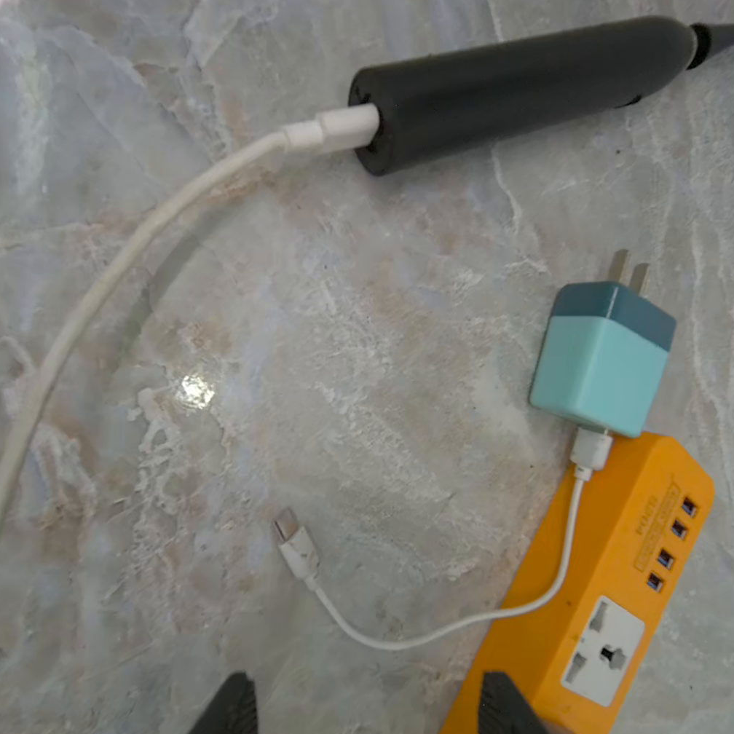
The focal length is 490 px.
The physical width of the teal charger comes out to 5 cm.
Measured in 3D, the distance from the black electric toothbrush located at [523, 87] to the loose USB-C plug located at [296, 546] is 15 cm.
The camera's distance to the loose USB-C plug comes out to 15 cm.
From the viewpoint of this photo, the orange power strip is 18 cm away.
